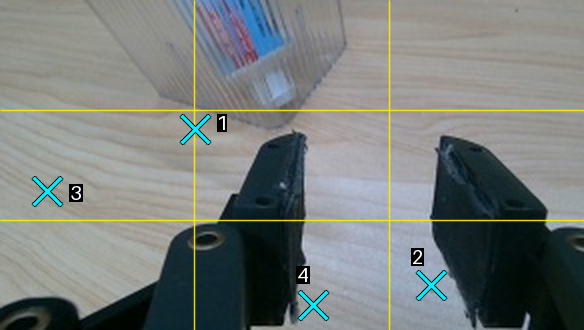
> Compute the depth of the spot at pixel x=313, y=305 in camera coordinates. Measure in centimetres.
17.1 centimetres
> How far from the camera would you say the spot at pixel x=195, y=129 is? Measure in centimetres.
25.4 centimetres
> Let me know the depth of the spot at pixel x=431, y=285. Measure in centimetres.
16.2 centimetres
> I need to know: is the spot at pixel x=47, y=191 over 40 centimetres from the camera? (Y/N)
N
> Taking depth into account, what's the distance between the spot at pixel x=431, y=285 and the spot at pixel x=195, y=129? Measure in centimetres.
15.6 centimetres
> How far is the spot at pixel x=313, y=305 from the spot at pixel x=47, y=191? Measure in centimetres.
17.2 centimetres
